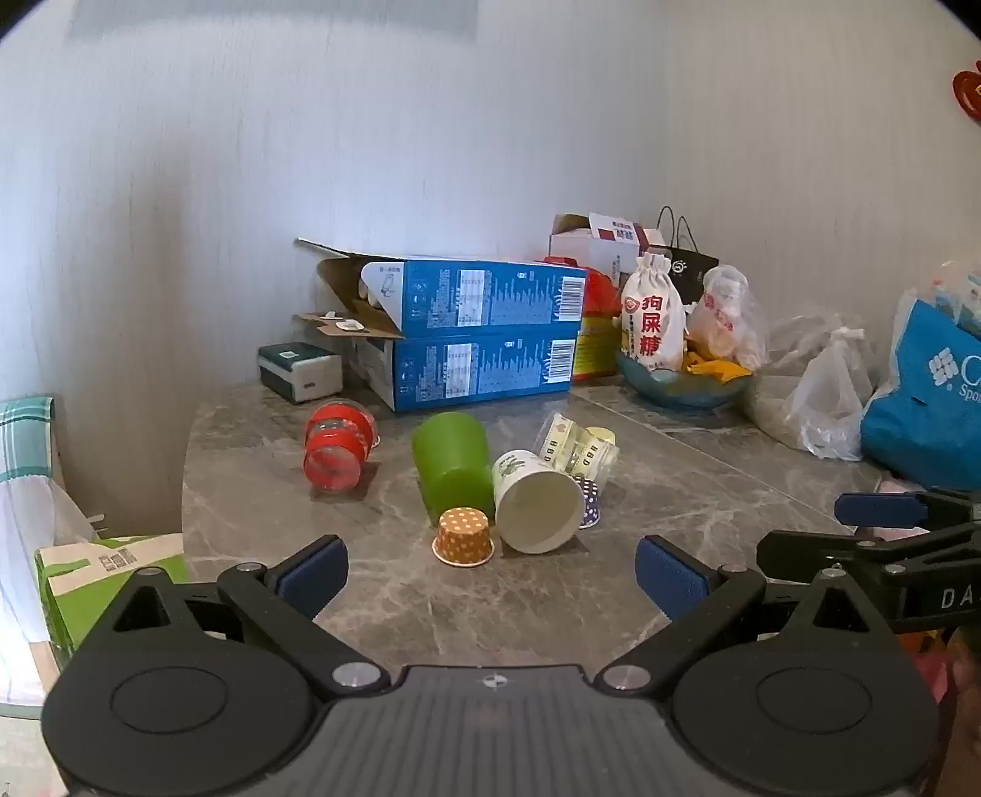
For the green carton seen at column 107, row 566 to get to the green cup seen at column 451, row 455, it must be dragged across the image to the right.
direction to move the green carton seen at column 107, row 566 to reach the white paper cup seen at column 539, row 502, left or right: right
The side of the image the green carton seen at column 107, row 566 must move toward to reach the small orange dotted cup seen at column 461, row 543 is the right.
